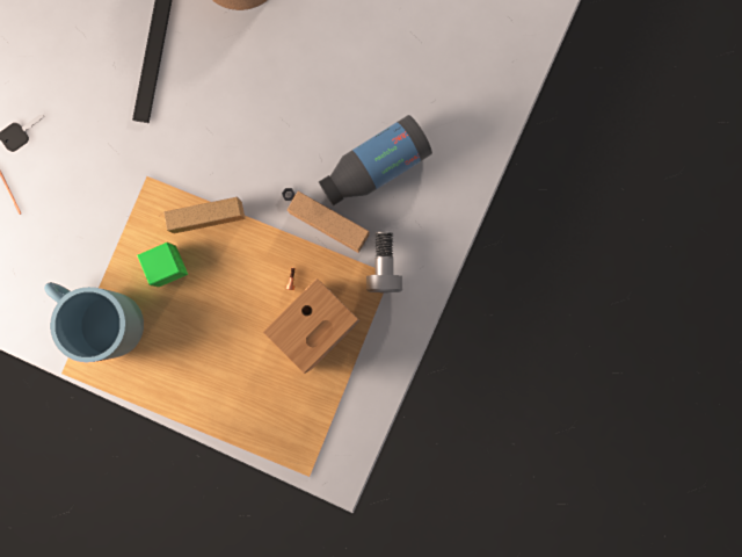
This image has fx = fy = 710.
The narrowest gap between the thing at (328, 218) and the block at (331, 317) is 4.7 centimetres.
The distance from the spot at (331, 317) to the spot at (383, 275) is 7.6 centimetres.
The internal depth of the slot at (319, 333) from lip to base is 0.3 centimetres.
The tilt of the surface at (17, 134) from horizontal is 1 degree.
